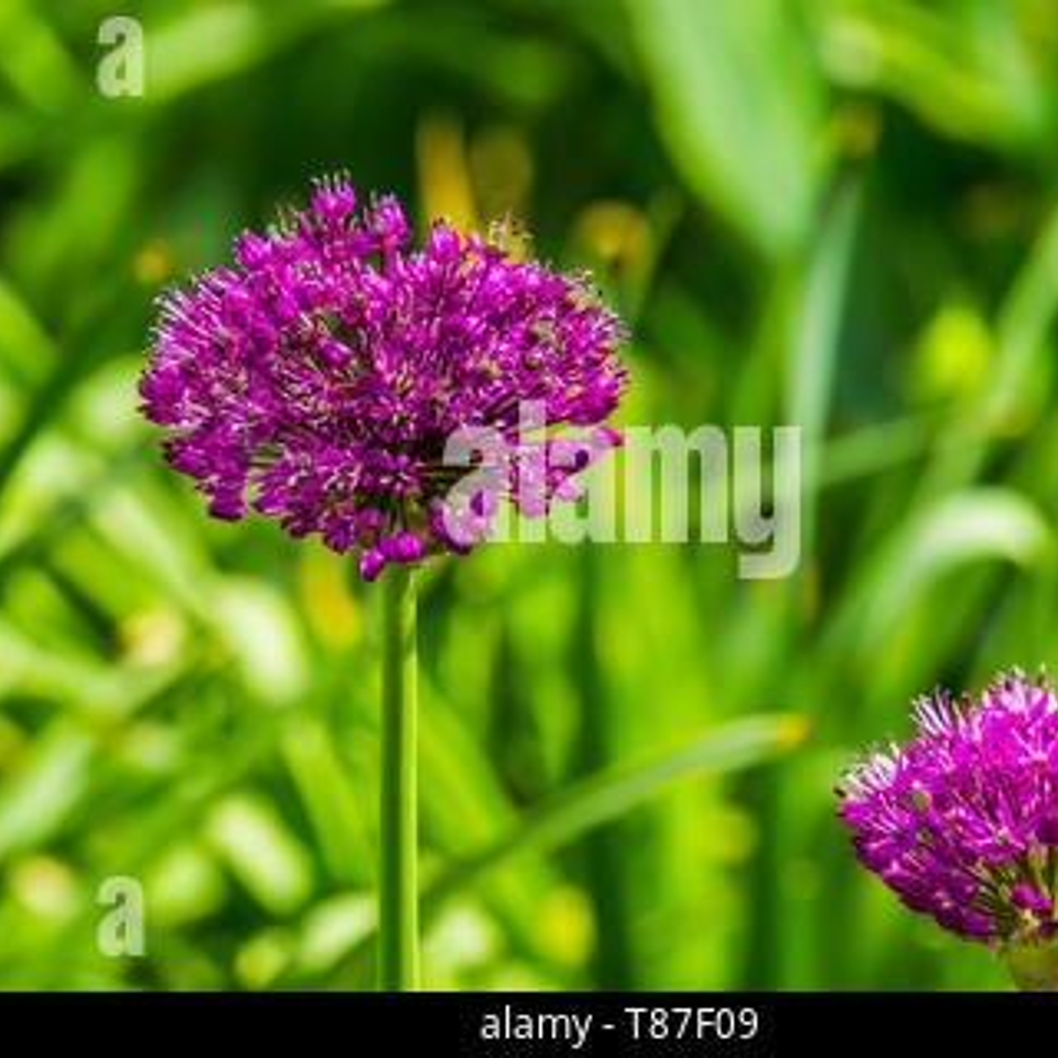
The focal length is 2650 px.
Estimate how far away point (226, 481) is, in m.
0.422
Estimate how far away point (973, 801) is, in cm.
43.2
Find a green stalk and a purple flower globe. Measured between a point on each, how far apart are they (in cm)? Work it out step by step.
Green stalk: at (398, 788), depth ~ 44.1 cm
Purple flower globe: at (381, 381), depth ~ 43.7 cm
Offset across the image ~ 6.7 cm
Depth offset = 44.1 - 43.7 = 0.4 cm
Distance = sqrt(offset across the image**2 + depth offset**2) = sqrt(6.7**2 + 0.4**2) = 6.7 cm
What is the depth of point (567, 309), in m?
0.437
